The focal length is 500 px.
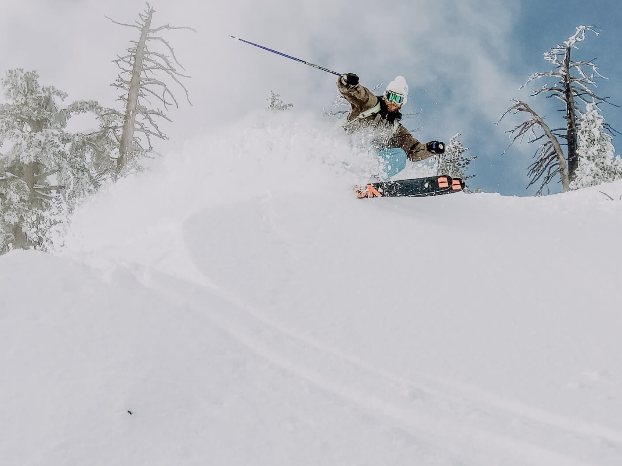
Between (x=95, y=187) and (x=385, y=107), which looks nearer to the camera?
(x=385, y=107)

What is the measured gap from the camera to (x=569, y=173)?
1932 centimetres

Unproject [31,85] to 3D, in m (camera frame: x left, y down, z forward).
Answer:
(9.10, -4.83, 16.71)

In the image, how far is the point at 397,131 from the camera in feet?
29.1

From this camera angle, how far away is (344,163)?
8.92 metres

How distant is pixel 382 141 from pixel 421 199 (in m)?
1.27

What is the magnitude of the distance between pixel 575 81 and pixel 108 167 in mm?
18130

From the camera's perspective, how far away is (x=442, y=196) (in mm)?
8682

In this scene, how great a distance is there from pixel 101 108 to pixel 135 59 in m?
2.15

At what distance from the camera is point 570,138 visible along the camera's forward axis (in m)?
19.5

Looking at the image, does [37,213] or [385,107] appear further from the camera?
[37,213]

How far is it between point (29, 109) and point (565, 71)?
769 inches

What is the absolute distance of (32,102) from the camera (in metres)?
16.6

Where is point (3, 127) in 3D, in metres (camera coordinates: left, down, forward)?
(9.65, -3.33, 16.21)

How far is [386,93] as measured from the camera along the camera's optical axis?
8.50m

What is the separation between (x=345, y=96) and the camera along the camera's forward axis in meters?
8.01

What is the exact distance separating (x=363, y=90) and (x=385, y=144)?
1205mm

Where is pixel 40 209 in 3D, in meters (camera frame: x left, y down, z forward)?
(8.52, -0.75, 16.33)

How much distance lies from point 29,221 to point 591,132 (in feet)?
66.3

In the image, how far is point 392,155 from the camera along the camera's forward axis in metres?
8.62
